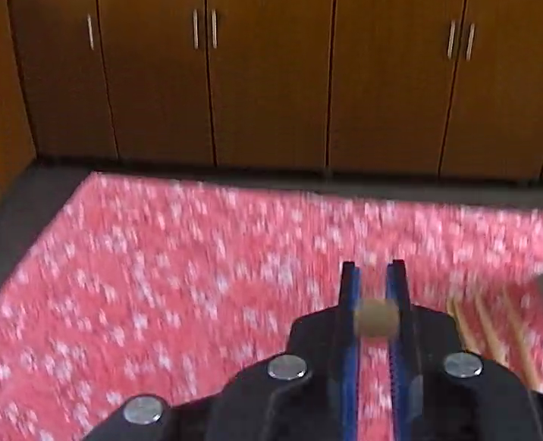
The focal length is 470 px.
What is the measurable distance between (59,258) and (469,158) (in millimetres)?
1401

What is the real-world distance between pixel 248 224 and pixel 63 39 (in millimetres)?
1362

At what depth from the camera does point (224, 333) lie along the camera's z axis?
1.053 ft

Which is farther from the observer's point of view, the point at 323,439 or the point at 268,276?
the point at 268,276

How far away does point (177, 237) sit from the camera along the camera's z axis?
0.402 m

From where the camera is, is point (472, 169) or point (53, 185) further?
point (53, 185)

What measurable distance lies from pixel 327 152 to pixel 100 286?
1.251 m

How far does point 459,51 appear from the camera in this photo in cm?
123.8

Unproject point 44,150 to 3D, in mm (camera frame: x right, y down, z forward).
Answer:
(-930, -247, 1713)

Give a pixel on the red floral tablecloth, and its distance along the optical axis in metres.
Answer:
(148, 275), 0.366 metres

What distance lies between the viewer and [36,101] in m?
1.578

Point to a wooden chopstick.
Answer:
(377, 320)

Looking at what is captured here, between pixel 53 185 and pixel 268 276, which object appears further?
pixel 53 185

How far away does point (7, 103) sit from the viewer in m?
1.474

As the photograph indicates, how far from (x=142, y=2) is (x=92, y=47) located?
249 mm

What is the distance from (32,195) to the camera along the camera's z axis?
1.562m

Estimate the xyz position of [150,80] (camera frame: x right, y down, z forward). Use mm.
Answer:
(-412, -442, 1454)

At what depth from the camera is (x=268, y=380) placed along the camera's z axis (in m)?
0.075

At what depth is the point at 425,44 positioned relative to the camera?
1246 millimetres
